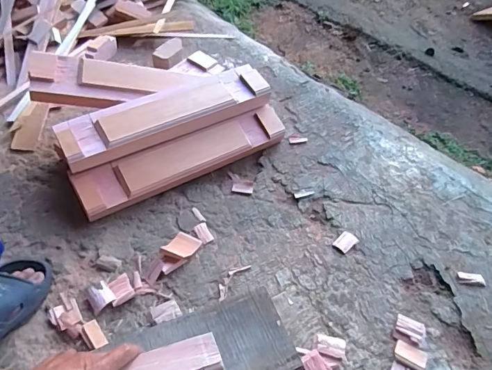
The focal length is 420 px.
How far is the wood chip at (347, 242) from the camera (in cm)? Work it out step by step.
Edge pixels: (353, 234), (338, 249)
Actual span ≈ 4.5 cm
Span in the image = sqrt((353 - 338)^2 + (249 - 234)^2) = 21 px
Distance from the camera = focal length * actual span / span in the image = 420 * 4.5 / 21 = 90.0 cm
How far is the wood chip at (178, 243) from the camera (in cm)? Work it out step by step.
Edge pixels: (160, 250), (202, 242)
Actual span ≈ 8.4 cm
Span in the image = sqrt((202 - 160)^2 + (250 - 242)^2) = 43 px
Distance from the camera = focal length * actual span / span in the image = 420 * 8.4 / 43 = 82.0 cm
